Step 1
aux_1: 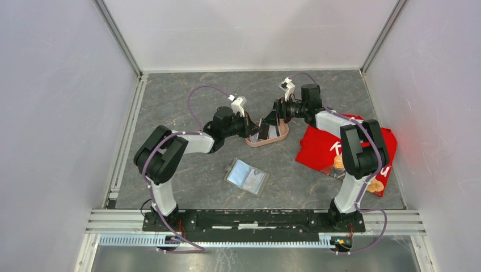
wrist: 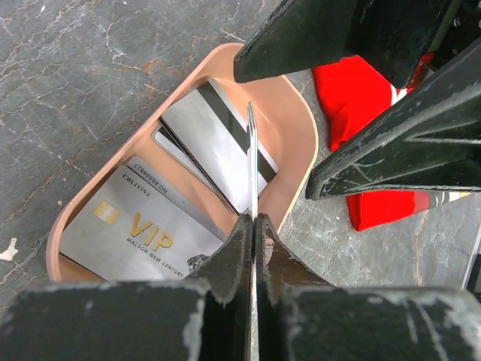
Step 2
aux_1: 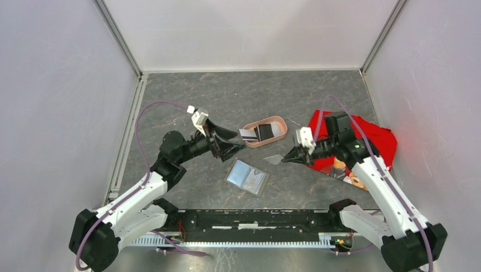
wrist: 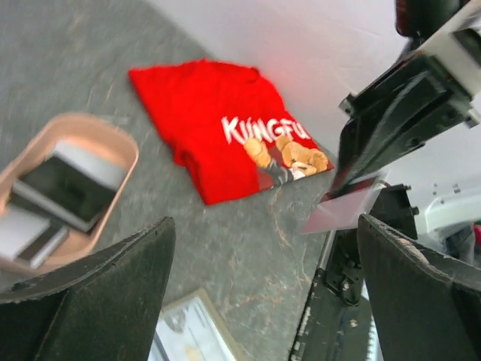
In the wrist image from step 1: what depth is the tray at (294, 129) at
Around 0.250 meters.
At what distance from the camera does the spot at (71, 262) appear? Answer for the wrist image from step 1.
Depth: 0.160 meters.
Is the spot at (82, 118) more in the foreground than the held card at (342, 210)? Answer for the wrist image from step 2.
No
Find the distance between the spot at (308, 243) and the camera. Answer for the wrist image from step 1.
Roughly 0.273 meters from the viewpoint.
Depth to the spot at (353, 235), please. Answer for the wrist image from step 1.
About 0.309 meters from the camera.
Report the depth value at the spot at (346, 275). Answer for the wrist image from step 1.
Estimated at 0.291 meters.
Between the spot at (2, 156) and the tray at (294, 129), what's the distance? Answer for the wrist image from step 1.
Straight line: 0.183 meters.
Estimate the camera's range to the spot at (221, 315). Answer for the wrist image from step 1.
Somewhere near 0.041 meters.
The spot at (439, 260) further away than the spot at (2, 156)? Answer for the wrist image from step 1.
Yes
